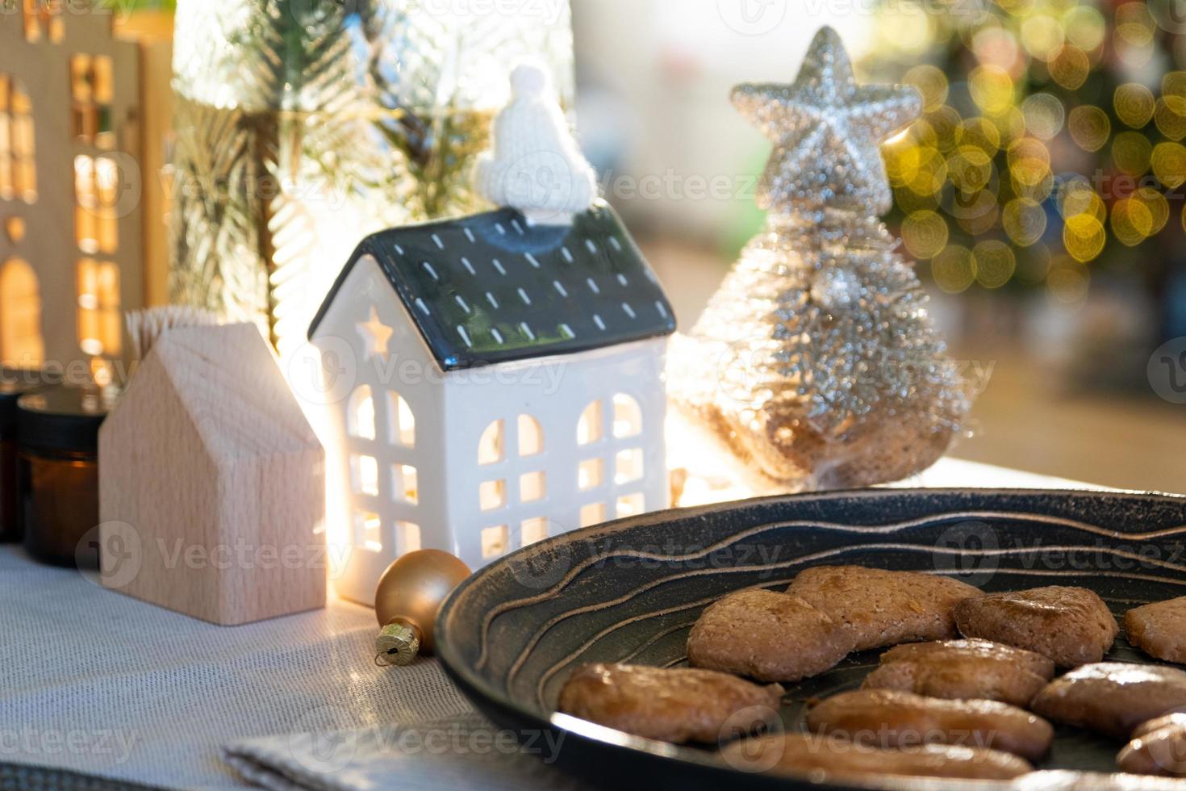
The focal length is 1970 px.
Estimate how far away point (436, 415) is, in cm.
56.9
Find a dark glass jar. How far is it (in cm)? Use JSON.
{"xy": [62, 471], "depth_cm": 61.2}
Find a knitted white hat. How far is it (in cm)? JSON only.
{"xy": [535, 156], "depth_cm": 60.0}
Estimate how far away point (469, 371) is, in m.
0.57
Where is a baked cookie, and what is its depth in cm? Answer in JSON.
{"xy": [868, 759], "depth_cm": 43.0}
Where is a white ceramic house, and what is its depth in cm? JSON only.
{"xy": [494, 384], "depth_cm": 57.8}
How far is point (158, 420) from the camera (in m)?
0.58
